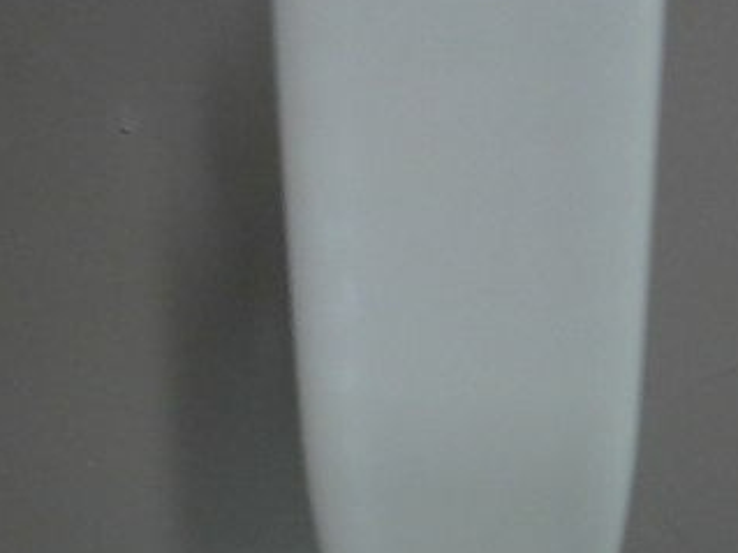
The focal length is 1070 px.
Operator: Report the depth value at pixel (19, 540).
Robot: about 12.9 in
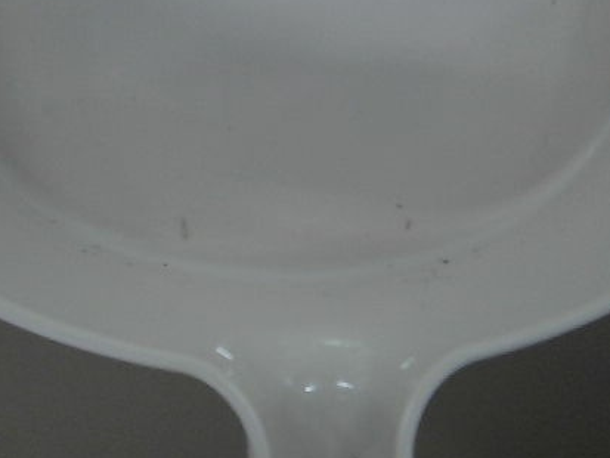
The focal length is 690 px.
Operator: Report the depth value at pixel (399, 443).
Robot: about 5.0 in
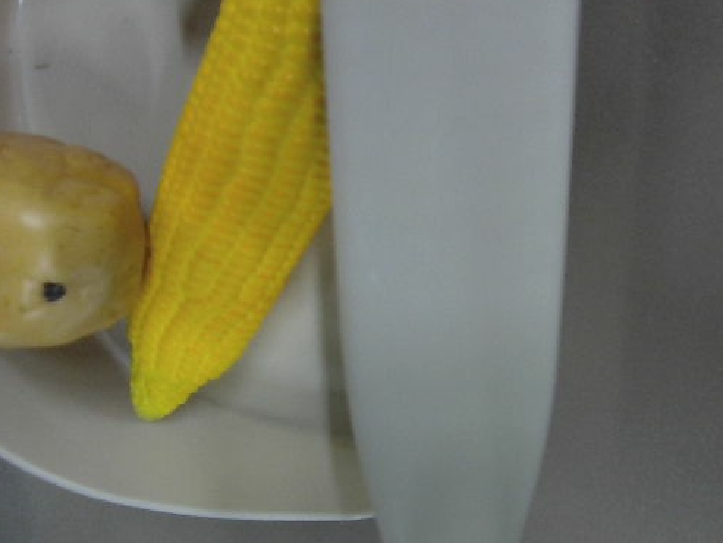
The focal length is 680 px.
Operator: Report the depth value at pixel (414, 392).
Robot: about 4.9 in
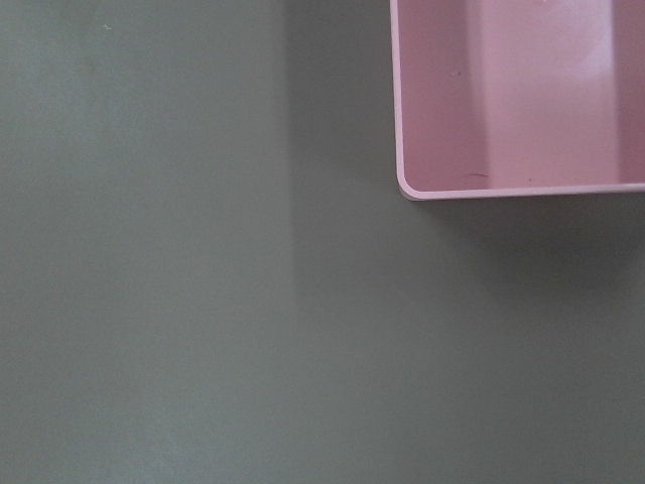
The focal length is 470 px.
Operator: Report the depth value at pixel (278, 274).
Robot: about 14.8 in
